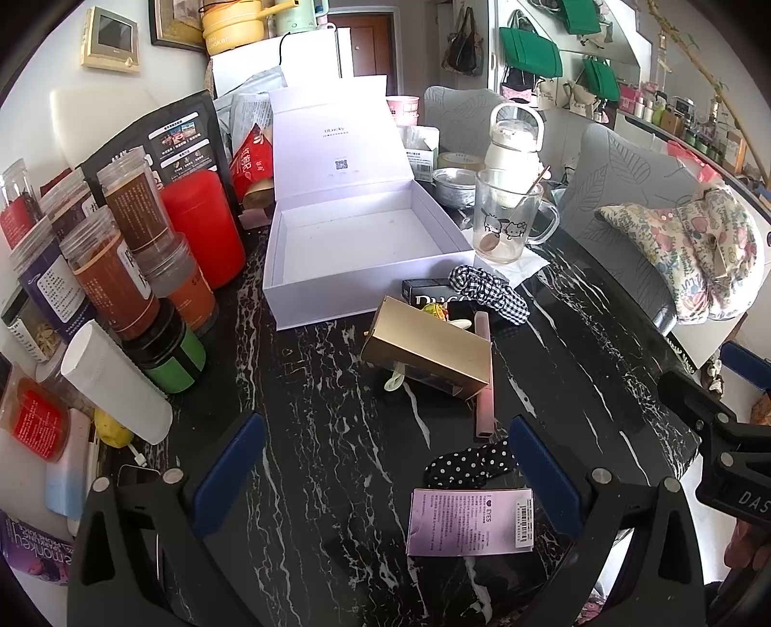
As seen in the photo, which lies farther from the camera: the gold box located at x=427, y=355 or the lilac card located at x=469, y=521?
gold box
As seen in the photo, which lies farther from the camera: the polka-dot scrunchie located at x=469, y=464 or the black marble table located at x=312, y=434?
black marble table
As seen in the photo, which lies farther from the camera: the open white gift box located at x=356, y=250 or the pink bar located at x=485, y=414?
open white gift box
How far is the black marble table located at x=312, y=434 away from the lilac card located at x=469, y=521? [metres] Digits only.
0.142
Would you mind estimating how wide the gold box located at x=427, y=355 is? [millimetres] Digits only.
51
